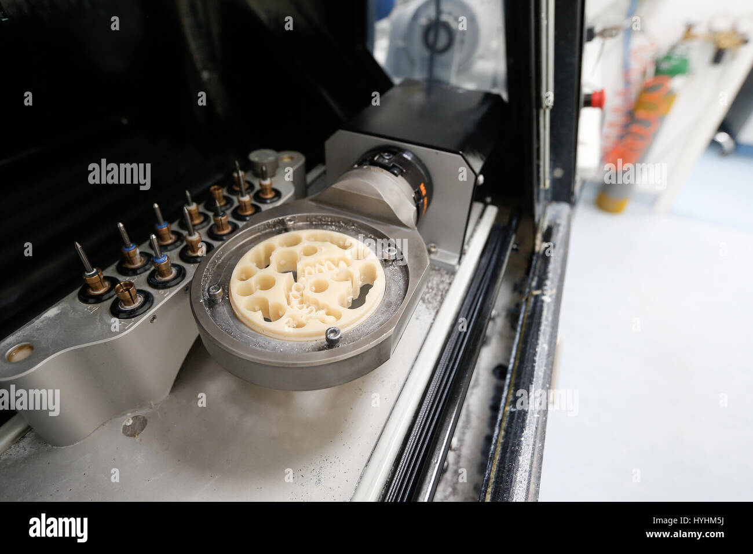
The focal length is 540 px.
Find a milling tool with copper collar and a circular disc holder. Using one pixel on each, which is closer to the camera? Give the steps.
Milling tool with copper collar: pixel (94, 281), depth ≈ 32.0 cm
Circular disc holder: pixel (283, 331), depth ≈ 28.7 cm
Depths: 28.7 < 32.0
Closer to the camera: circular disc holder
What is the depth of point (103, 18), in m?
0.359
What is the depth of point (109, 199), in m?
0.389
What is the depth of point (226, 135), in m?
0.475
